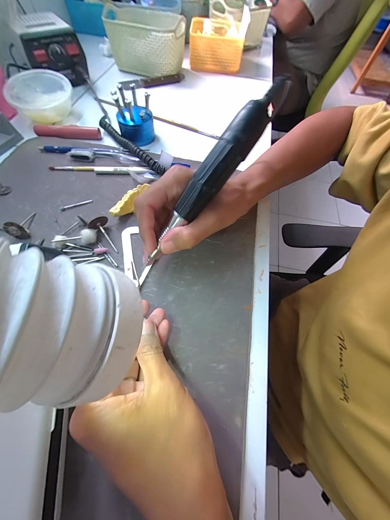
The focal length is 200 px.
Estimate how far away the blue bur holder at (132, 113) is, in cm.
33.7
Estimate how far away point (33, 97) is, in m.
0.347
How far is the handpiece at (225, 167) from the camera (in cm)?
17.6
